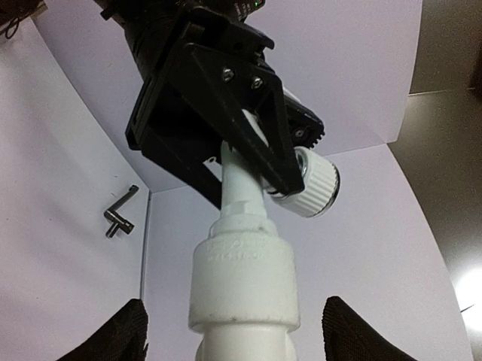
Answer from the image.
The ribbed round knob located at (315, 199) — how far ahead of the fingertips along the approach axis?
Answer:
Roughly 5.6 cm
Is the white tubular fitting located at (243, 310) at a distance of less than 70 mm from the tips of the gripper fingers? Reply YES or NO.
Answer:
YES
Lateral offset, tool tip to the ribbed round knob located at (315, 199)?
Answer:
Right by 4.1 cm
